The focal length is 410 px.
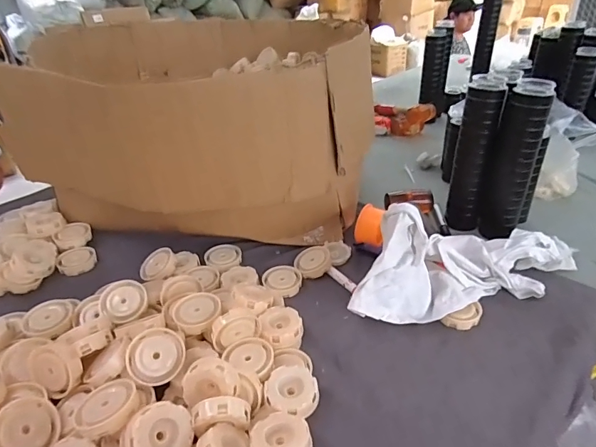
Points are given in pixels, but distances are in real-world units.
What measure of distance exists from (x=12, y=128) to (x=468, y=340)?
2.722 feet

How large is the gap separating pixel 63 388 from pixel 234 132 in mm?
426

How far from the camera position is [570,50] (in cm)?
121.0

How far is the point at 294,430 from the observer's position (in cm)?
44.4

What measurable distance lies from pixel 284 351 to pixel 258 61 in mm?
812

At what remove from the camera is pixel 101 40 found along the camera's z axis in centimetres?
102.8

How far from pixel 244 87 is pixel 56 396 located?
1.591ft

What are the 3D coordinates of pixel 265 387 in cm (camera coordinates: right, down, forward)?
(-3.9, 20.0, 50.2)

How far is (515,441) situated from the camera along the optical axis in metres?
0.455

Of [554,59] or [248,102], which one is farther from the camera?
[554,59]

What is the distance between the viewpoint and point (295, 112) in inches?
25.58

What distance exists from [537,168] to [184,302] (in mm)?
685

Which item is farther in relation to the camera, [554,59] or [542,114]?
[554,59]

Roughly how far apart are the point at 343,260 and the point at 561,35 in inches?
42.73

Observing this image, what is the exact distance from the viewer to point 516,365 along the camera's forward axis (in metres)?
0.529

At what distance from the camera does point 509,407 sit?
0.484 m

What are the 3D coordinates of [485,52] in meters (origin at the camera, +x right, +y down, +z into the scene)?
(0.681, -0.619, 1.454)

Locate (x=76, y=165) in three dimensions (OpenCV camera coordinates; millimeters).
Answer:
(-386, -101, 731)

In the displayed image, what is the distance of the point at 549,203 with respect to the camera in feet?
3.117

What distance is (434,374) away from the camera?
1.779 feet

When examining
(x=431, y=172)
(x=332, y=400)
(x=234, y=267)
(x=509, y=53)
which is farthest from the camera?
(x=509, y=53)

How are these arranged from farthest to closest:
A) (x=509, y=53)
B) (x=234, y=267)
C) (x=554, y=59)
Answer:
(x=509, y=53) → (x=554, y=59) → (x=234, y=267)

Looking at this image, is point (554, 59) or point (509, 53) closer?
point (554, 59)
